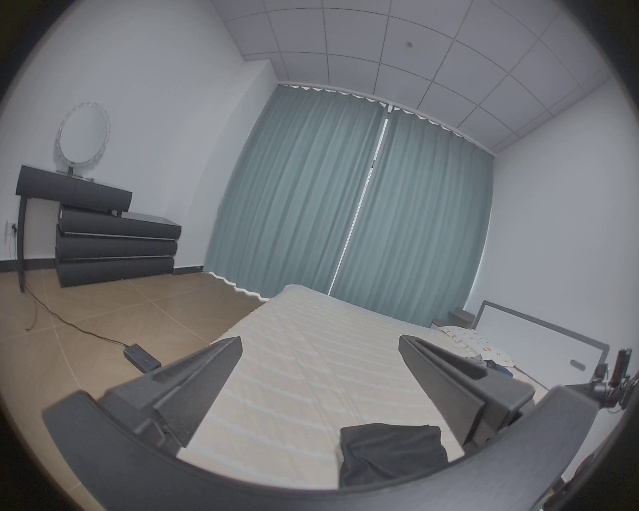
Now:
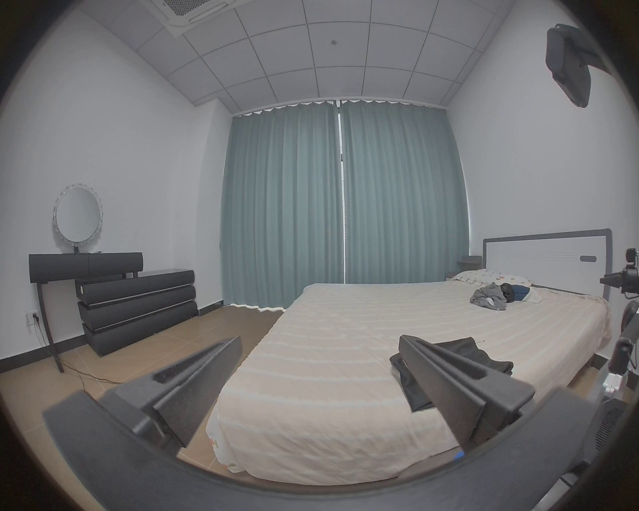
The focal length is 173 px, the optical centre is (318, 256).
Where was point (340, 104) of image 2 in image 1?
[392, 110]
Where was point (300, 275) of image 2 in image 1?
[288, 268]
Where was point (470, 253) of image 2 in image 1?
[465, 307]
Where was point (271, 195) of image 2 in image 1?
[288, 176]
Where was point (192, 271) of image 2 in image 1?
[179, 227]
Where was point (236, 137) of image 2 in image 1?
[273, 105]
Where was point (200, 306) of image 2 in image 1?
[176, 265]
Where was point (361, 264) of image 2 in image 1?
[354, 279]
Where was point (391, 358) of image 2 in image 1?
[343, 432]
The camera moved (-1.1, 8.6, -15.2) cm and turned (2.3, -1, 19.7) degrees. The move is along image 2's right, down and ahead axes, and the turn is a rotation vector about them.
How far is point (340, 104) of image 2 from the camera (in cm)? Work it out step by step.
Match in image 1: (392, 110)
Lens distortion: too large to triangulate
Estimated depth ≈ 193.4 cm
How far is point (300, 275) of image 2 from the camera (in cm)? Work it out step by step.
Match in image 1: (288, 268)
Lens distortion: small
Without the rotation = (288, 268) rotated by (-2.3, 1, -19.7) degrees = (298, 284)
Shift in y = 284 - 275 = 9 px, too small to triangulate
Estimated depth ≈ 204.6 cm
